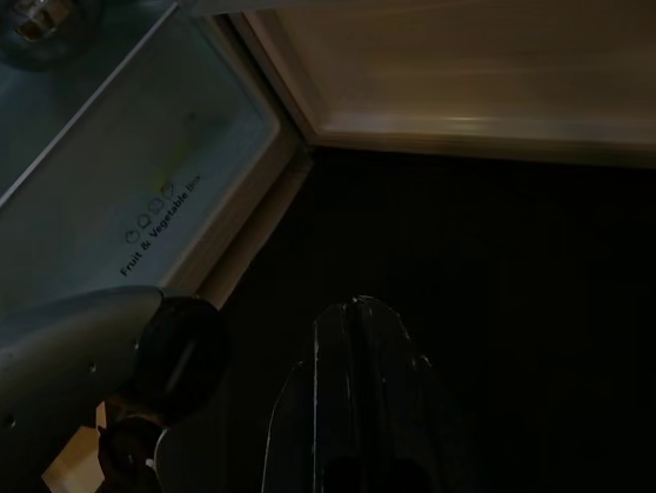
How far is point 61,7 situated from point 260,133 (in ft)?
0.71

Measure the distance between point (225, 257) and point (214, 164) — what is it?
104 millimetres

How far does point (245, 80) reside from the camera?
490mm

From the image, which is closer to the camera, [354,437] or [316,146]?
[354,437]

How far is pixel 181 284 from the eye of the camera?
50.3 centimetres

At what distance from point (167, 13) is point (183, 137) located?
0.11 m

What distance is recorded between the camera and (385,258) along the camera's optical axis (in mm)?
430

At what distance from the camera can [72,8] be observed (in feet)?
1.37

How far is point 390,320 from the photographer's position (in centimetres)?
9.6

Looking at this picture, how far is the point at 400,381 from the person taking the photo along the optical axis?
0.253 feet

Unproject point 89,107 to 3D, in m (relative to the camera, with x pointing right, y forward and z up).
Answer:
(-0.207, 0.404, 0.121)

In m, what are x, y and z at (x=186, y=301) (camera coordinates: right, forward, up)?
(-0.092, 0.307, -0.036)

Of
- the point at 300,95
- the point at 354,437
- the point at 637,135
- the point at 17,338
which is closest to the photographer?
the point at 354,437

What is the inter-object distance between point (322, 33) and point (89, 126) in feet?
0.76

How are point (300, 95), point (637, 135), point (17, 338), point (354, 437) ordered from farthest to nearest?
1. point (300, 95)
2. point (637, 135)
3. point (17, 338)
4. point (354, 437)

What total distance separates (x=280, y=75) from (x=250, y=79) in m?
0.03

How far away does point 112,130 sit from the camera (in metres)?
0.43

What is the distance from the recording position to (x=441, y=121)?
1.500ft

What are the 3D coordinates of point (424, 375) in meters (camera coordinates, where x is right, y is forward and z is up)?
(0.016, 0.081, -0.022)

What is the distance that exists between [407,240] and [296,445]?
0.37 m

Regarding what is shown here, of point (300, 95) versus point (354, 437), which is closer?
point (354, 437)

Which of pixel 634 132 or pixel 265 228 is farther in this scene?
pixel 265 228

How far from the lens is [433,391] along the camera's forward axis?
0.257 ft
